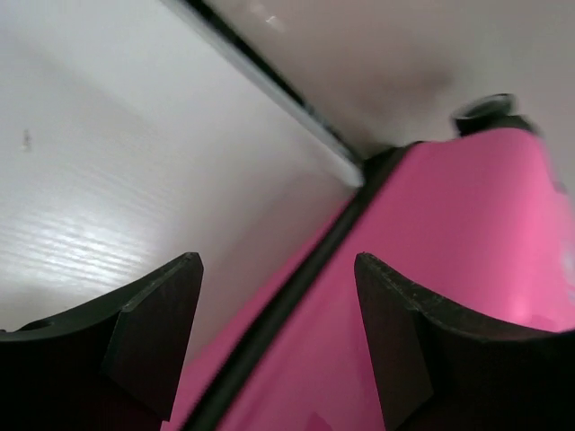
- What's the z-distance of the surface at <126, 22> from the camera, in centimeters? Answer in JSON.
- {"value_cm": 24.9}
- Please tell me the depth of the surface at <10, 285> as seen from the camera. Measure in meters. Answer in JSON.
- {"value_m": 0.179}
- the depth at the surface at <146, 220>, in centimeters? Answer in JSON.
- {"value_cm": 24.1}
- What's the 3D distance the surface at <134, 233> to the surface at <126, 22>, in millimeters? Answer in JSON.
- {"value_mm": 151}
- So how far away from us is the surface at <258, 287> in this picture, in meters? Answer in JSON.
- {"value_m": 0.310}
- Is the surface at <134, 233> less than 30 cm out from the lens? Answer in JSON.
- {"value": true}
